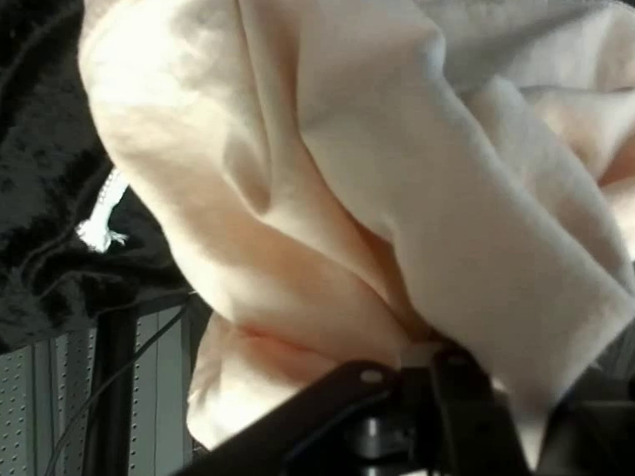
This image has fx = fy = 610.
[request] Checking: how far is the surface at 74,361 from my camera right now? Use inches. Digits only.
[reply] 51.2
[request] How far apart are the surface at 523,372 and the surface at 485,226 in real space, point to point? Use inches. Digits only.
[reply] 1.2
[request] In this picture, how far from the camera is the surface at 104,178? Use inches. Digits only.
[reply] 17.0
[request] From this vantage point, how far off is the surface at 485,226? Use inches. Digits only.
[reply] 5.0
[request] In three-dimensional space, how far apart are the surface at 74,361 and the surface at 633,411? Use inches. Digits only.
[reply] 52.8
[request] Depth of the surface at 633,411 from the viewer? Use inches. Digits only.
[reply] 3.9
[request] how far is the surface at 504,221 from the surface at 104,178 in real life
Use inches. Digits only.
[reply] 14.1
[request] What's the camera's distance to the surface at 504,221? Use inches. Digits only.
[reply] 4.9
